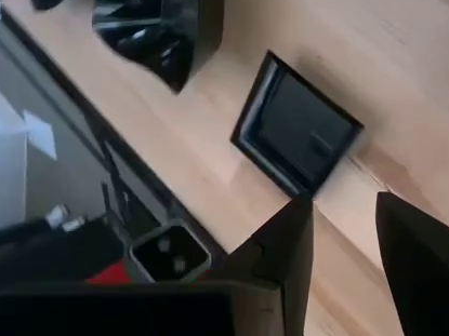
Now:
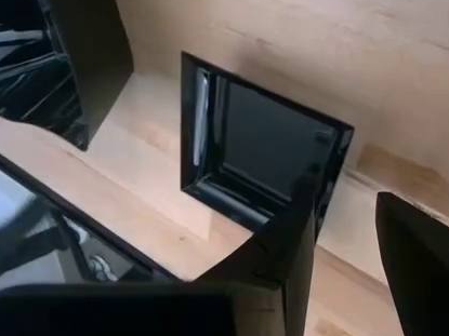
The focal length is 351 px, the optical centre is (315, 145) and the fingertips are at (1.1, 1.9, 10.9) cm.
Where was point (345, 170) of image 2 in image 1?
[348, 154]
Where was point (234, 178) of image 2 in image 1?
[266, 141]
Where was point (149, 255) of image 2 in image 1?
[172, 189]
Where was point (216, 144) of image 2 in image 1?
[262, 115]
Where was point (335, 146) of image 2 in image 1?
[347, 136]
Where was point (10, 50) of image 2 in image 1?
[122, 4]
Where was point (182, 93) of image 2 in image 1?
[257, 76]
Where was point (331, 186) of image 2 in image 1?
[334, 163]
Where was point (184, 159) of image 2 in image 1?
[239, 120]
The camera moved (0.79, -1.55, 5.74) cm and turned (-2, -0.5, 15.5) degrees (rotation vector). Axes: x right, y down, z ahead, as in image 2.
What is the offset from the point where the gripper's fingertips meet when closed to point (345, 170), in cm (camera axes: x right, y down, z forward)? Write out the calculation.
Match in image 1: (348, 154)
Lens distortion: small
With the camera's turn undone = (348, 154) rotated by (2, 0.5, -15.5) degrees = (351, 132)
Shift in y = 132 - 170 = -38 px
Pixels from centre = 132 - 145 = -13 px
Depth = (focal length * move down - pixels from centre * move ahead) / shift = (351 * (-1.55) - (-13) * 5.74) / (-38) = (-544.05 - (-74.62)) / (-38) = -469.43 / (-38) = 12.4 cm
Right of the camera = (x - centre x) * depth / focal length = (345 - 315) * 12.4 / 351 = 1.1 cm
Down from the camera = (y - centre y) * depth / focal length = (170 - 145) * 12.4 / 351 = 0.9 cm
From the fingertips = (right, down, depth) - fingertips = (1.1, 0.9, 12.4) - (1.1, 1.9, 10.9) = (0.0, -1.0, 1.5) cm
Is that point where the fingertips would close? no
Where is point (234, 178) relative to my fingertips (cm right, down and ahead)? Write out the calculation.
Match in image 1: (266, 141)
Lens distortion: small
With the camera's turn undone = (266, 141) rotated by (2, 0.5, -15.5) degrees = (268, 142)
Shift in y = 142 - 178 = -36 px
Pixels from centre = 142 - 145 = -3 px
Depth = (focal length * move down - pixels from centre * move ahead) / shift = (351 * (-1.55) - (-3) * 5.74) / (-36) = (-544.05 - (-17.22)) / (-36) = -526.83 / (-36) = 14.6 cm
Right of the camera = (x - centre x) * depth / focal length = (234 - 315) * 14.6 / 351 = -3.4 cm
Down from the camera = (y - centre y) * depth / focal length = (178 - 145) * 14.6 / 351 = 1.4 cm
From the fingertips = (right, down, depth) - fingertips = (-3.4, 1.4, 14.6) - (1.1, 1.9, 10.9) = (-4.5, -0.5, 3.7) cm
Is that point where the fingertips would close? no
